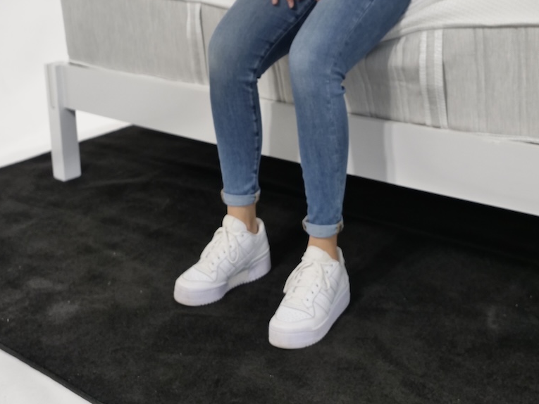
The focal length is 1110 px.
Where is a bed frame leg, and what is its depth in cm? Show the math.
Location: (61, 128)
Edge pixels: (53, 63), (68, 179)
Size in the image = √((68 - 53)² + (179 - 63)²) = 117 px
Physical size ≈ 34.0 cm
Distance from the camera = focal length × physical size / size in the image = 1110 × 34.0 / 117 = 322.6 cm
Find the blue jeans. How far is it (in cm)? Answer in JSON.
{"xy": [310, 56], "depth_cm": 224.9}
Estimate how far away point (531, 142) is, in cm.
228.0
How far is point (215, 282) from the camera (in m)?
2.41
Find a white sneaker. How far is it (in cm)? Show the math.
Location: (311, 300)
Edge pixels: (285, 348), (339, 248)
Size in the image = √((339 - 285)² + (348 - 248)²) = 114 px
Physical size ≈ 23.5 cm
Distance from the camera = focal length × physical size / size in the image = 1110 × 23.5 / 114 = 228.8 cm
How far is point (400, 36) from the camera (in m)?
2.38
